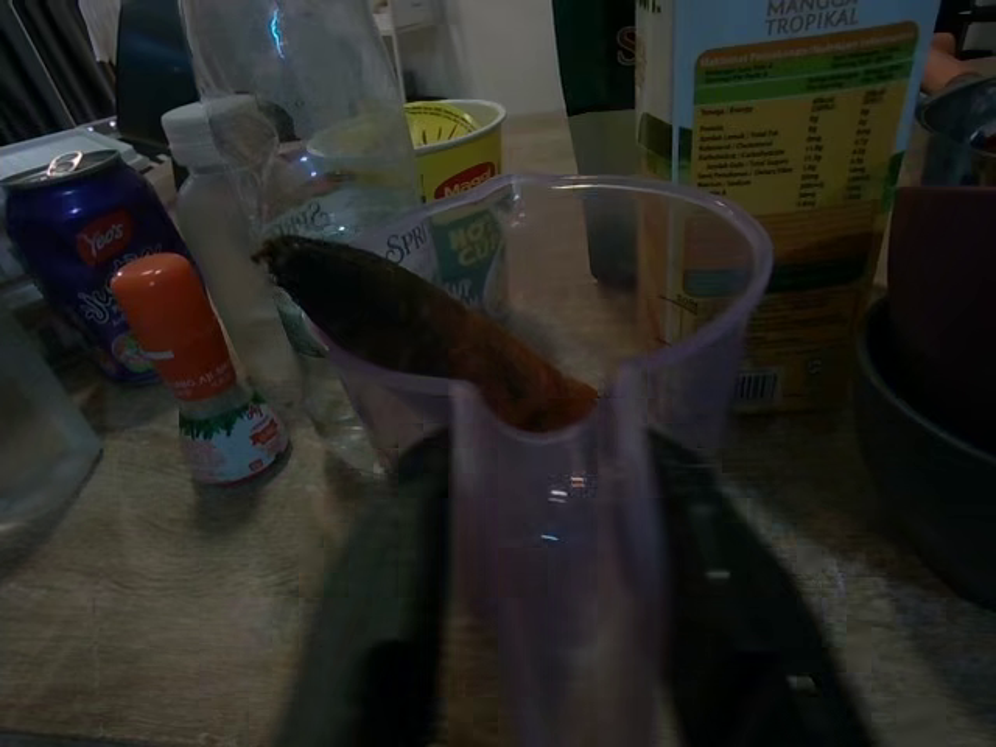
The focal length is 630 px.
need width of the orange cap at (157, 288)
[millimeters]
27 mm.
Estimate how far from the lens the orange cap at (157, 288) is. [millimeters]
221 mm.
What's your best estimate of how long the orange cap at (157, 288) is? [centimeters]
5.7 cm.
